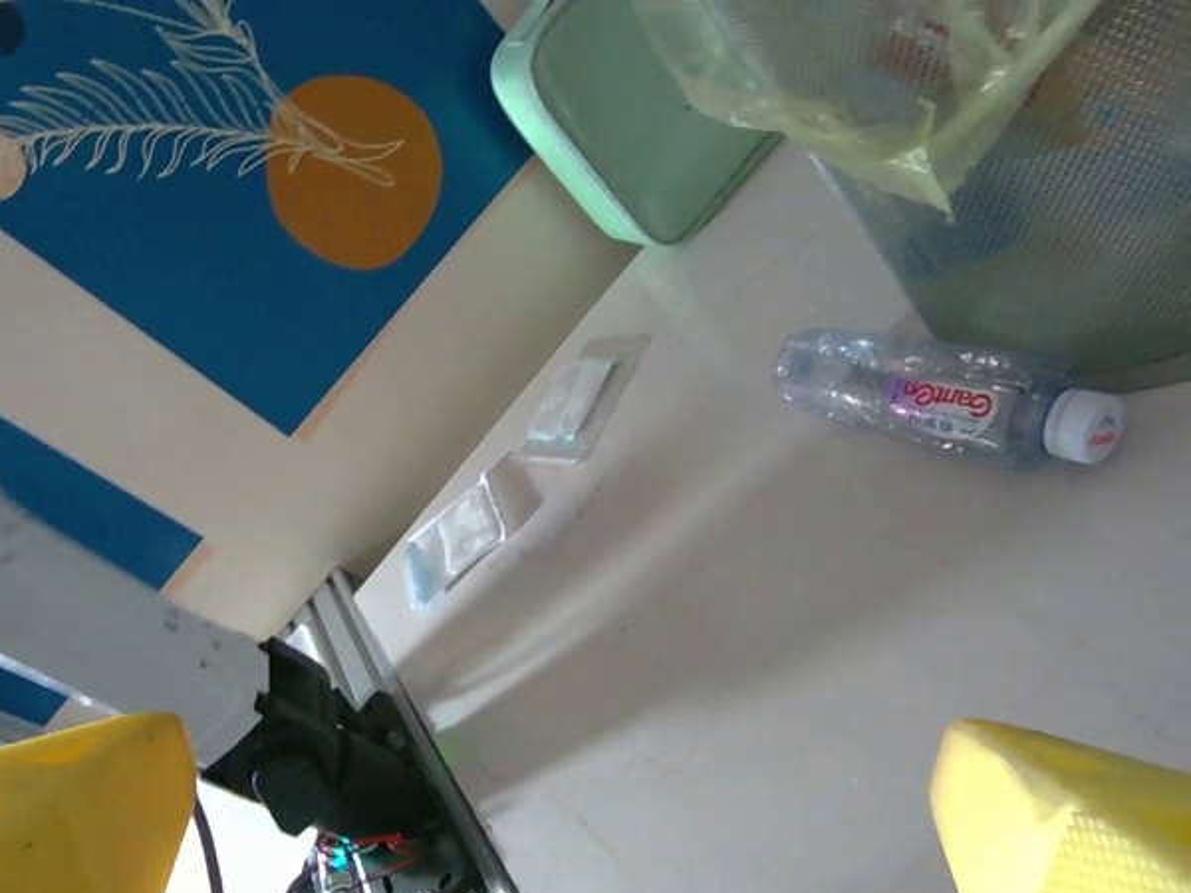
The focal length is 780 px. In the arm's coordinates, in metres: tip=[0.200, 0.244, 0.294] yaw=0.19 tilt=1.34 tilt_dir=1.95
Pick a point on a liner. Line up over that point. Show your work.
Liner: pixel (814, 90)
Where the gripper would land: below the image
Offset right in the image ≈ 0.071 m
Offset up in the image ≈ 0.272 m
Image right, in the arm's axes = (cos(yaw), sin(yaw)) = (cos(0.19), sin(0.19)) = (0.982, 0.189)
Image up, in the arm's axes = (-sin(yaw), cos(yaw)) = (-0.189, 0.982)
Move = offset right × image right + offset up × image up = 0.071 × (0.982, 0.189) + 0.272 × (-0.189, 0.982) = (0.018, 0.281) m
New position = tip + move = (0.200, 0.244) + (0.018, 0.281) = (0.218, 0.525) m
Distance to move = √(0.018² + 0.281²) = 0.282 m
Lined up to begin with (within 0.02 m)? 0.282 ≥ 0.02, so no
